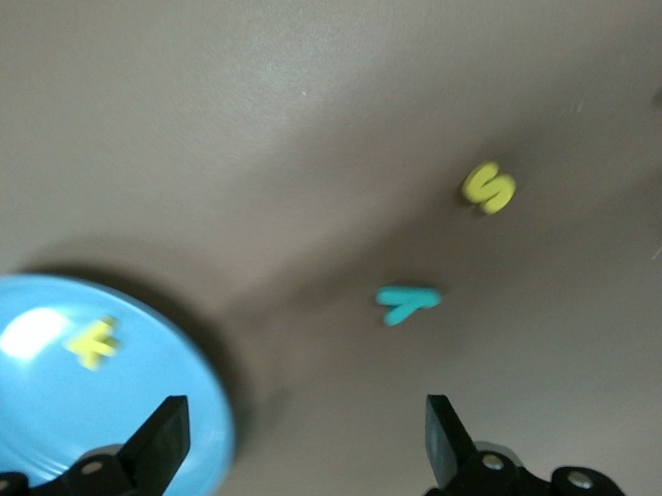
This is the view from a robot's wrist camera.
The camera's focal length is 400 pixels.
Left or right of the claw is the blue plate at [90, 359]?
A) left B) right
A) left

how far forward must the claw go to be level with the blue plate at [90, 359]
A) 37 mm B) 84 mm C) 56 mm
B) 84 mm

